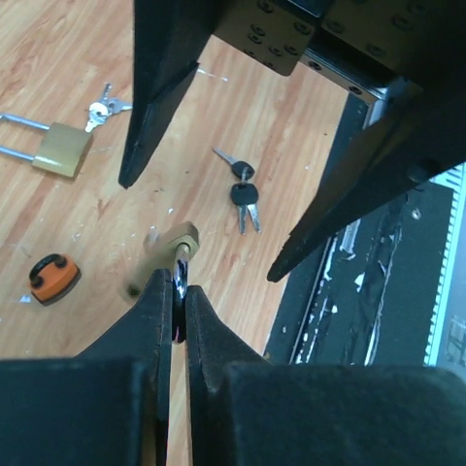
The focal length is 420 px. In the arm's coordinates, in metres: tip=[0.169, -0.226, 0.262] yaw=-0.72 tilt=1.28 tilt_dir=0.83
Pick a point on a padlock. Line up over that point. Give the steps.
Padlock: at (67, 141)
Spot straight below the gripper: (165, 367)
Error right in the image ≈ -0.111 m
Error up in the image ≈ 0.221 m
Image right, in the arm's axes = (cos(yaw), sin(yaw)) = (cos(-0.72), sin(-0.72)) = (0.752, -0.659)
Image up, in the arm's axes = (-sin(yaw), cos(yaw)) = (0.659, 0.752)
Move = error right * image right + error up * image up = -0.111 * (0.752, -0.659) + 0.221 * (0.659, 0.752) = (0.062, 0.239) m
New position = tip + move = (0.169, -0.226) + (0.062, 0.239) = (0.231, 0.013) m
Distance to move = sqrt(0.062^2 + 0.239^2) = 0.247 m
Already lined up (within 0.02 m)? 0.247 >= 0.02, so no
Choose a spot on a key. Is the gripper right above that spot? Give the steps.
Key: at (239, 165)
Spot straight below the gripper: (165, 367)
Error right in the image ≈ 0.073 m
Error up in the image ≈ 0.213 m
Image right, in the arm's axes = (cos(yaw), sin(yaw)) = (cos(-0.72), sin(-0.72)) = (0.752, -0.659)
Image up, in the arm's axes = (-sin(yaw), cos(yaw)) = (0.659, 0.752)
Move = error right * image right + error up * image up = 0.073 * (0.752, -0.659) + 0.213 * (0.659, 0.752) = (0.195, 0.112) m
New position = tip + move = (0.169, -0.226) + (0.195, 0.112) = (0.364, -0.114) m
Distance to move = sqrt(0.195^2 + 0.112^2) = 0.225 m
Lined up (within 0.02 m)? 0.225 >= 0.02, so no
